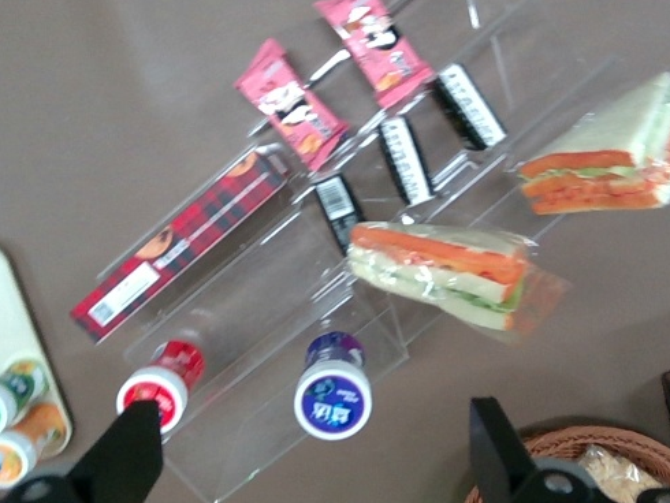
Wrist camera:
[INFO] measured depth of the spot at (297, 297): 600 millimetres.
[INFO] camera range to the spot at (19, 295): 611 millimetres.
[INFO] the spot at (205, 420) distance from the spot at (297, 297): 190 millimetres.
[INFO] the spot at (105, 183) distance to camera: 586 millimetres.
